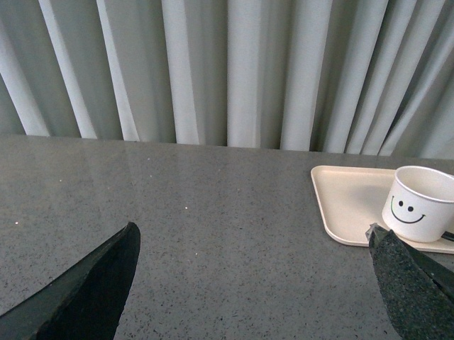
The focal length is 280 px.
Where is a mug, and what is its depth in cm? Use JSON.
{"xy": [420, 206], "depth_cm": 38.7}
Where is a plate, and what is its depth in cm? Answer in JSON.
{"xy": [347, 201], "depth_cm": 51.0}
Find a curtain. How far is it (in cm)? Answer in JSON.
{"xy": [233, 71], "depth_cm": 59.4}
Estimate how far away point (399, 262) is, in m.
0.082
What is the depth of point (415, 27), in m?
0.504
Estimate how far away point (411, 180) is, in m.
0.442
